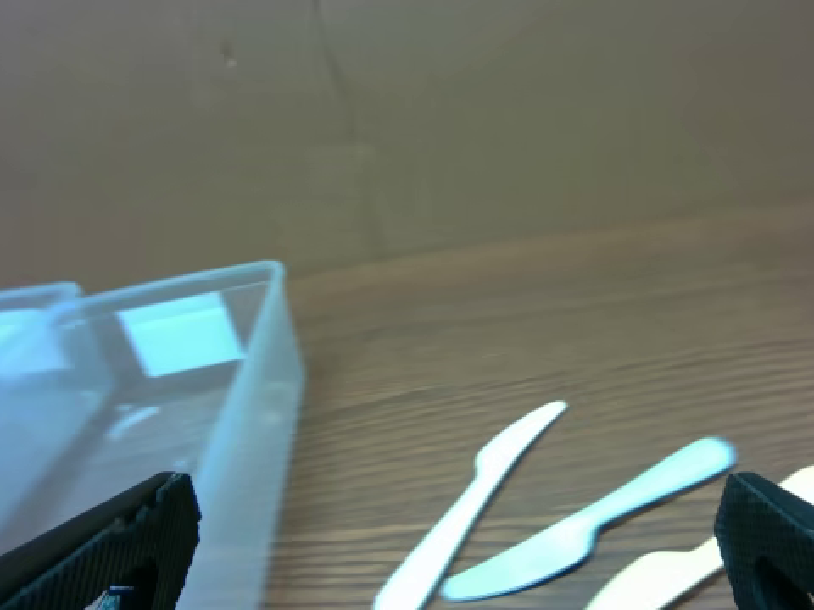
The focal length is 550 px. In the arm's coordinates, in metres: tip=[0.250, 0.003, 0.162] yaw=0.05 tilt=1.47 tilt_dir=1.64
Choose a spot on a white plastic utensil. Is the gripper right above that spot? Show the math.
White plastic utensil: at (411, 583)
Going straight down, the gripper lands: below the image
Error right in the image ≈ -0.052 m
Error up in the image ≈ 0.103 m
Image right, in the arm's axes = (cos(yaw), sin(yaw)) = (cos(0.05), sin(0.05)) = (0.999, 0.050)
Image up, in the arm's axes = (-sin(yaw), cos(yaw)) = (-0.050, 0.999)
Move = error right × image right + error up × image up = -0.052 × (0.999, 0.050) + 0.103 × (-0.050, 0.999) = (-0.057, 0.100) m
New position = tip + move = (0.250, 0.003) + (-0.057, 0.100) = (0.193, 0.103) m
Length of the move = √((-0.057)² + 0.100²) = 0.115 m
Lined up (within 0.02 m)? 0.115 ≥ 0.02, so no
